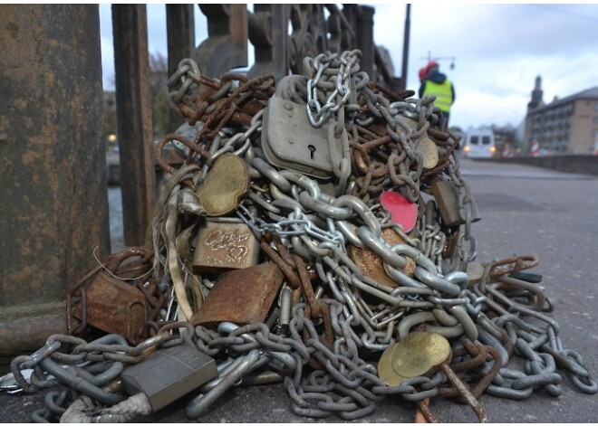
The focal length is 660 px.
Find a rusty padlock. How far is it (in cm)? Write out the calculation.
Position in the image: (116, 297)
Edges: (67, 328), (150, 269)
Apparent size = √((150 - 67)² + (328 - 269)²) = 102 px
Real size ≈ 9.9 cm
Distance from the camera = focal length × real size / apparent size = 660 × 9.9 / 102 = 64.1 cm
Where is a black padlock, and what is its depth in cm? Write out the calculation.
Position in the image: (168, 374)
Edges: (123, 387), (215, 362)
Apparent size = √((215 - 123)² + (387 - 362)²) = 95 px
Real size ≈ 7.7 cm
Distance from the camera = focal length × real size / apparent size = 660 × 7.7 / 95 = 53.5 cm
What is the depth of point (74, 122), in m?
0.638
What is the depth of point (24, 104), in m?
0.609
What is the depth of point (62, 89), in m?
0.628
